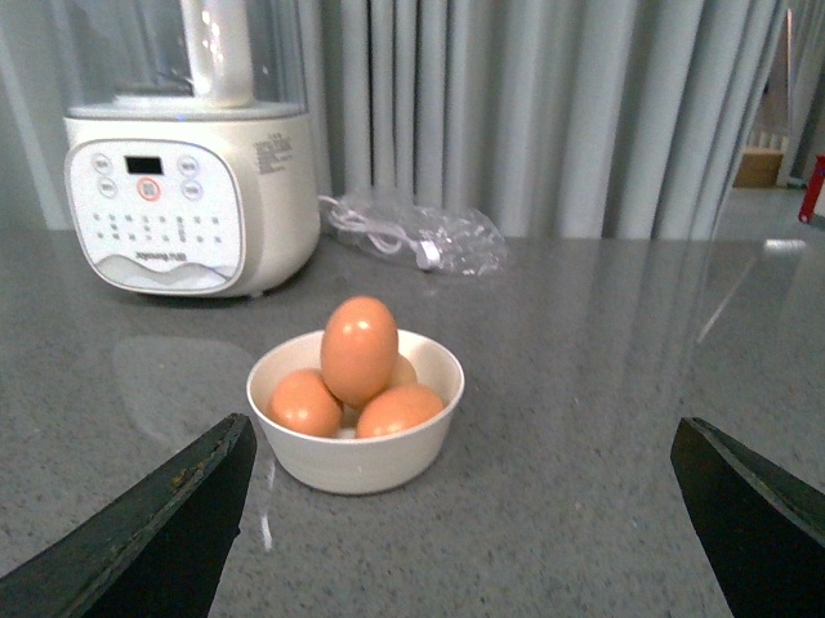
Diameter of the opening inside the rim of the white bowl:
11.2 centimetres
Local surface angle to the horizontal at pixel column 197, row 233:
89 degrees
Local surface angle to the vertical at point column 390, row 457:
16 degrees
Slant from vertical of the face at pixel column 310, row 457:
16 degrees
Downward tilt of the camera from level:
24 degrees
